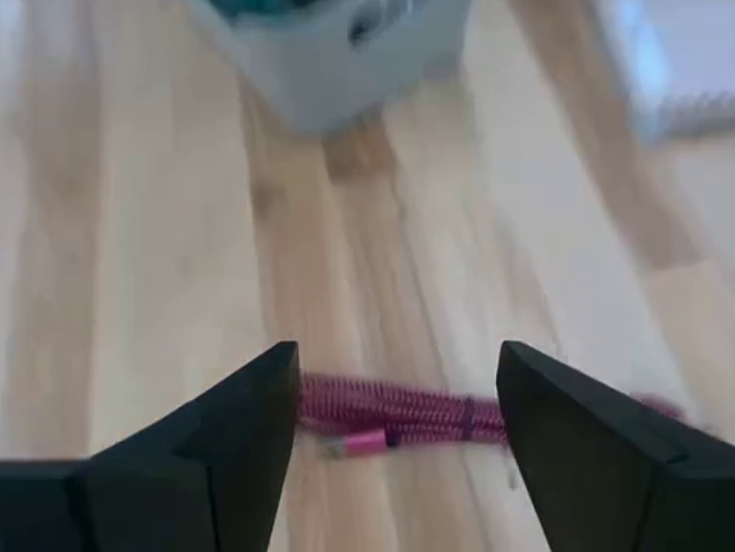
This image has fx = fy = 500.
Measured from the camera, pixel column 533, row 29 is 313 millimeters away.
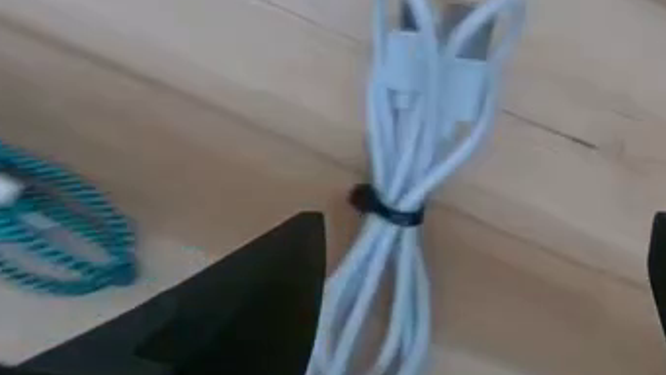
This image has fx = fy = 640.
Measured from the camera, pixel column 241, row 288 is 79 millimeters away.
